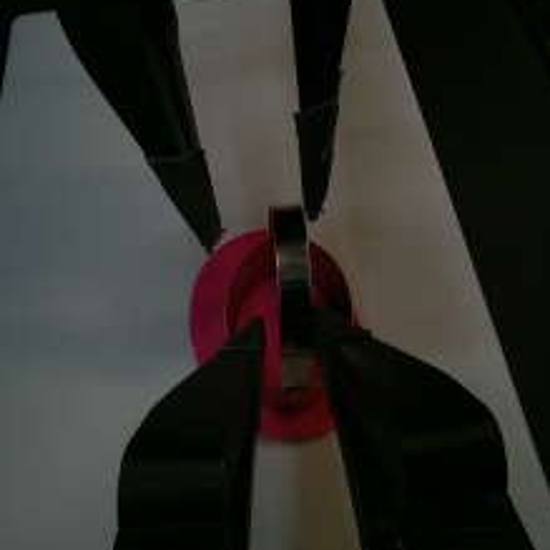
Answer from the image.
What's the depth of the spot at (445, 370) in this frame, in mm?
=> 196 mm.
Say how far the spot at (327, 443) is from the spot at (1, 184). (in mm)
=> 218 mm.
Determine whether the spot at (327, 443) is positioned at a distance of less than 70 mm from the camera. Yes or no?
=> No.
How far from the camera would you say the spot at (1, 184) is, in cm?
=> 23.4 cm.
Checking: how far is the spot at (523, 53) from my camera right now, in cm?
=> 27.2 cm.
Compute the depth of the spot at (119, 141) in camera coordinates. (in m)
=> 0.245 m.
